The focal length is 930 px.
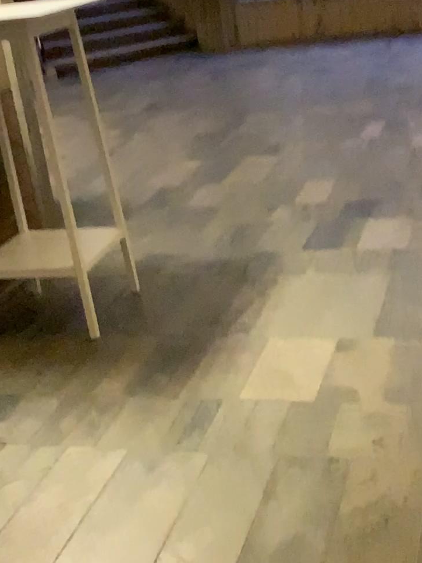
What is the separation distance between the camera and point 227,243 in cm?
422

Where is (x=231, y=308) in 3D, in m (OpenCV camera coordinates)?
(0.08, 0.11, 3.60)

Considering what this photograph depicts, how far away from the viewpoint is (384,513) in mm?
2273

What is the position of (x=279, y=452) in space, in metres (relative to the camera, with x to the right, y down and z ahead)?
(0.19, 0.48, 2.60)

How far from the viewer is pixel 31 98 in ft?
11.3

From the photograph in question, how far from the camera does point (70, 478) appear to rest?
262 centimetres

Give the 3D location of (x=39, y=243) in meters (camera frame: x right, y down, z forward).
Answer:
(-0.71, -0.16, 3.89)

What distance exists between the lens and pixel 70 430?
9.44ft

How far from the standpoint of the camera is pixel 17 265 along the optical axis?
12.4 feet

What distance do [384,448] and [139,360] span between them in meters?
1.05

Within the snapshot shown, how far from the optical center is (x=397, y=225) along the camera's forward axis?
4.11 meters

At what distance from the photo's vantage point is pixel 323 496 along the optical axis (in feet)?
7.84

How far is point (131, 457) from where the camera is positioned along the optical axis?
106 inches
